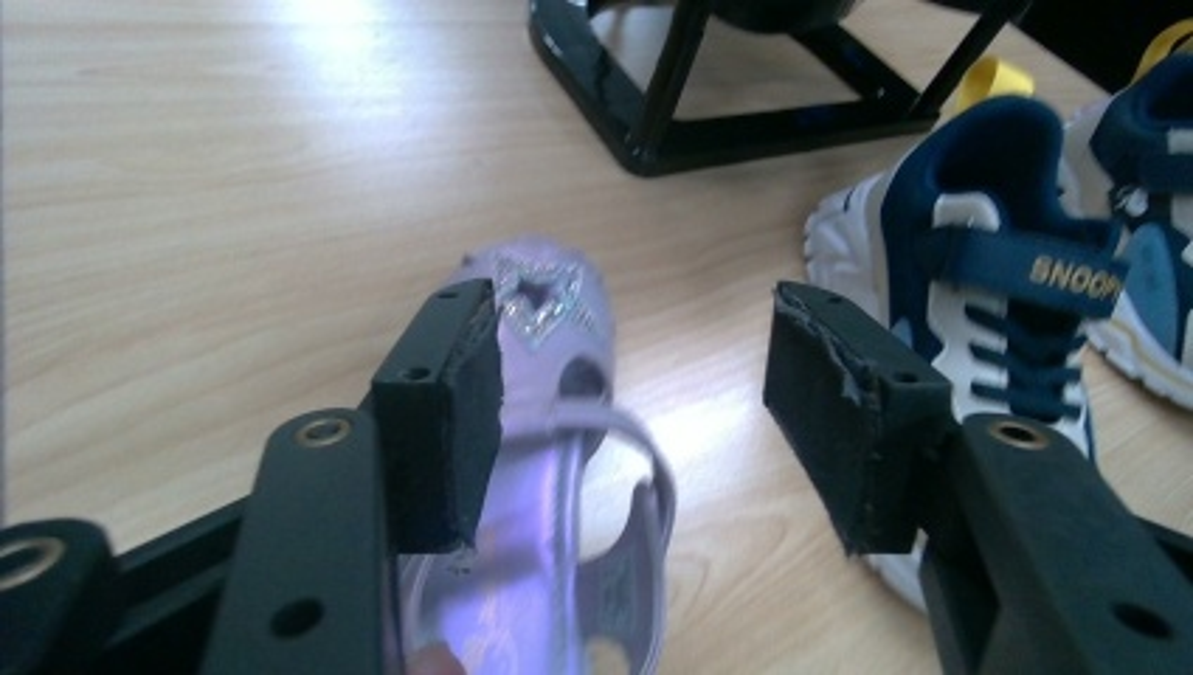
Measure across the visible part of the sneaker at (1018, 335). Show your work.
Actual span ≈ 13.2 cm
Opposite edges: (907, 158), (1093, 453)
Span in the image = √((1093 − 907)² + (453 − 158)²) = 349 px
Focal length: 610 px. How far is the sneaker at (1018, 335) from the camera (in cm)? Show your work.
Depth = focal length × actual span / span in the image = 610 × 13.2 / 349 = 23.1 cm
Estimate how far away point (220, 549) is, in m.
0.067
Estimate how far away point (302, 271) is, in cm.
23.7
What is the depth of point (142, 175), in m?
0.245
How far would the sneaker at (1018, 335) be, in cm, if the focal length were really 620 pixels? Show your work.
Depth = focal length × actual span / span in the image = 620 × 13.2 / 349 = 23.4 cm
